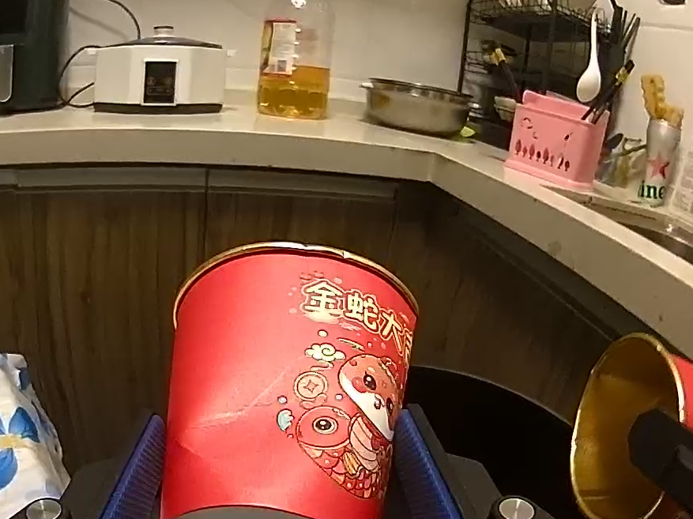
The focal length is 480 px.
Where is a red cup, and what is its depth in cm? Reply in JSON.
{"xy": [292, 347], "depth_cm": 11.8}
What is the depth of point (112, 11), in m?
0.965
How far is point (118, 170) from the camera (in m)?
0.641
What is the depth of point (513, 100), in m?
0.983
